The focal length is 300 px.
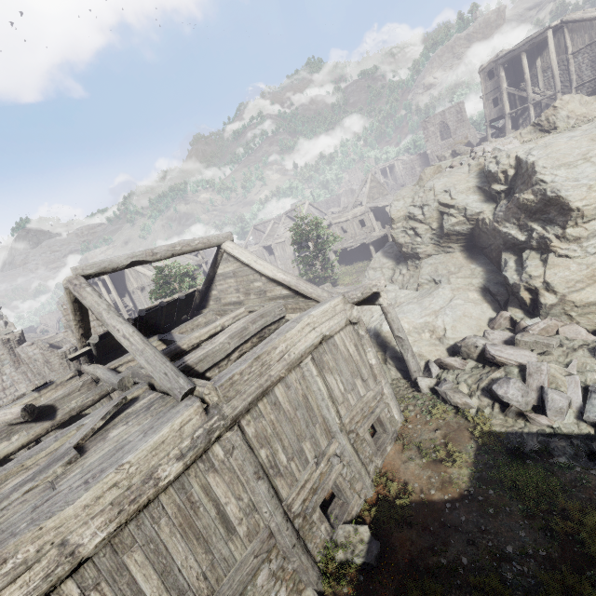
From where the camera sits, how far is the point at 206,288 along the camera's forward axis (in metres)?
12.7

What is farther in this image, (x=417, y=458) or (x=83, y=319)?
(x=83, y=319)

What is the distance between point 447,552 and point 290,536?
3311 millimetres

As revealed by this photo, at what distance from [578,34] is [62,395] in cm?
4574

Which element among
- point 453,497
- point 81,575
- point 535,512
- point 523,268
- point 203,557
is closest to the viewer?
point 81,575

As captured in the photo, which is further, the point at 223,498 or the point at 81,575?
the point at 223,498

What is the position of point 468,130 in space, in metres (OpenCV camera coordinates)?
(26.11, -25.54, 45.53)

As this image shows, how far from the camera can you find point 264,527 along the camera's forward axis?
574cm

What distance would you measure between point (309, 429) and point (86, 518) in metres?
4.29

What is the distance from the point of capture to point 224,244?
10.9 m

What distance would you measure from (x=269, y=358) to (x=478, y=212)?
12.0 metres

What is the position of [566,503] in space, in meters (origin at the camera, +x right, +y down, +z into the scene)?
(5.40, 4.13, 5.99)

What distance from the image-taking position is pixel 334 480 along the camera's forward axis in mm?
7148

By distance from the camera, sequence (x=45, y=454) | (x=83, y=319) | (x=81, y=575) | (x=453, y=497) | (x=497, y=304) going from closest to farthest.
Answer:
1. (x=81, y=575)
2. (x=45, y=454)
3. (x=453, y=497)
4. (x=83, y=319)
5. (x=497, y=304)

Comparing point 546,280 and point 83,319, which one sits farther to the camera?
point 546,280

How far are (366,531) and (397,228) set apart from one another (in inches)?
571

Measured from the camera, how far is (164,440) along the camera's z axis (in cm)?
477

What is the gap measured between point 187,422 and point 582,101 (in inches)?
839

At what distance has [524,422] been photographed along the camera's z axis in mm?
7805

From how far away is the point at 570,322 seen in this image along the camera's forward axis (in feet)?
31.4

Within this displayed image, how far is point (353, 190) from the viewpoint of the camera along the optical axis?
187 feet

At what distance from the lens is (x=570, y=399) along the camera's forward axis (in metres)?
7.44

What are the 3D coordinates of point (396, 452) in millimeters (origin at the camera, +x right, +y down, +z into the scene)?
(2926, 4590, 8875)
